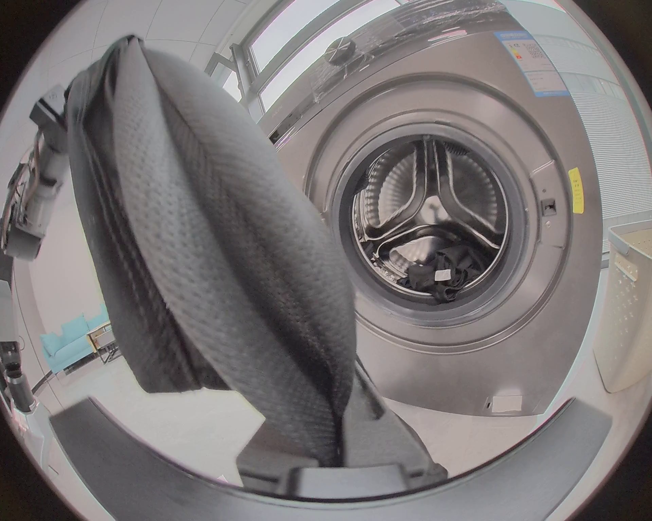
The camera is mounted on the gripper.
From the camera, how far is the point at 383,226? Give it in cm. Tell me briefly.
Seen from the camera, the point at 383,226 lies at a depth of 58.2 cm.

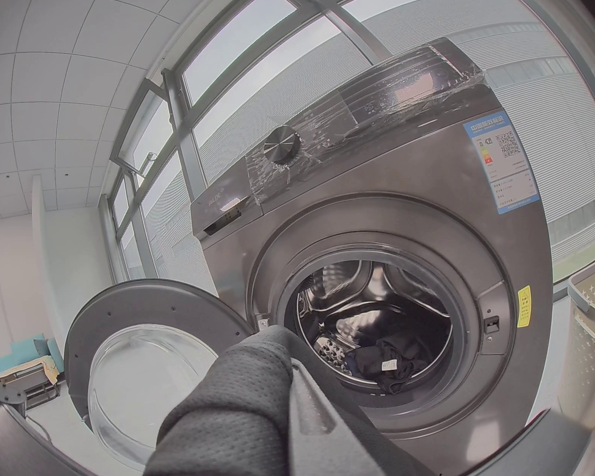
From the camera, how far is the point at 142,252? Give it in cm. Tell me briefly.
Seen from the camera, the point at 142,252 lies at a depth of 212.4 cm.

